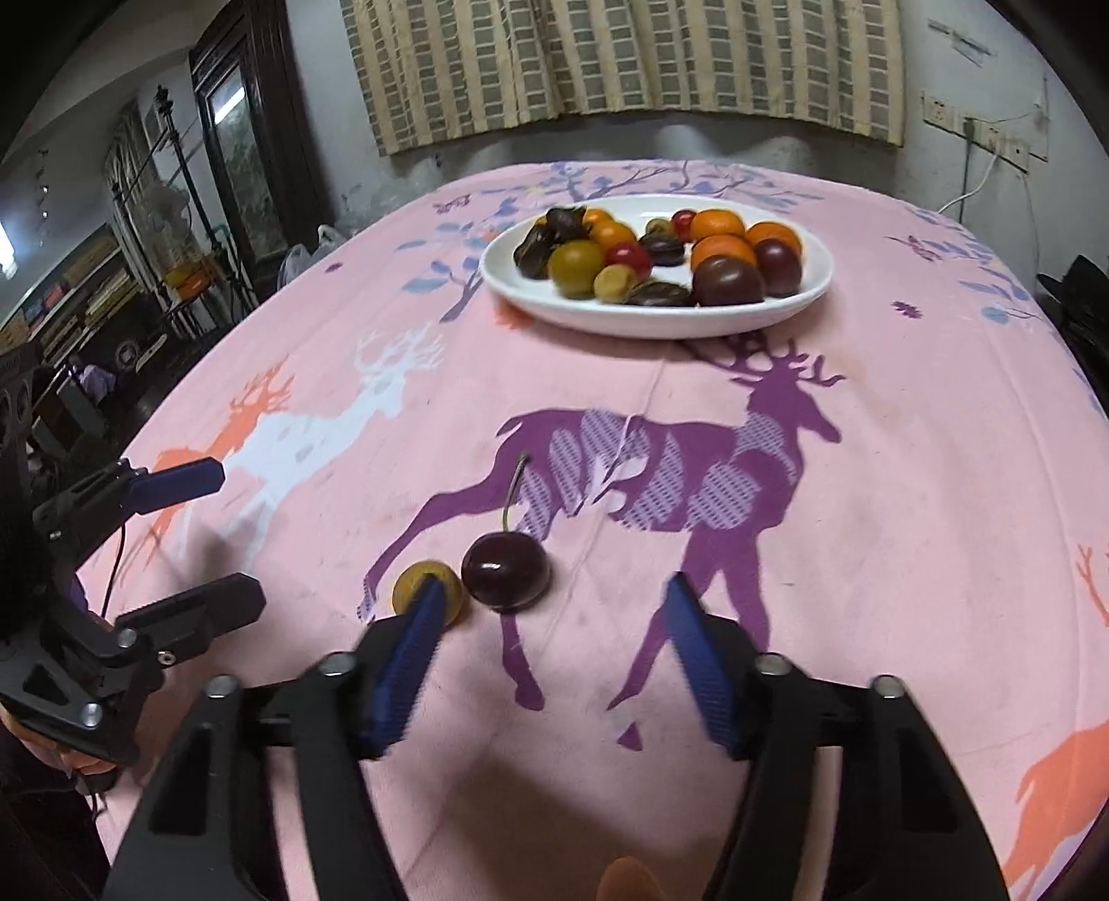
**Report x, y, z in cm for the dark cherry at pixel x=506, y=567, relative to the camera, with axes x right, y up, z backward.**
(-1.6, -3.1, -13.4)

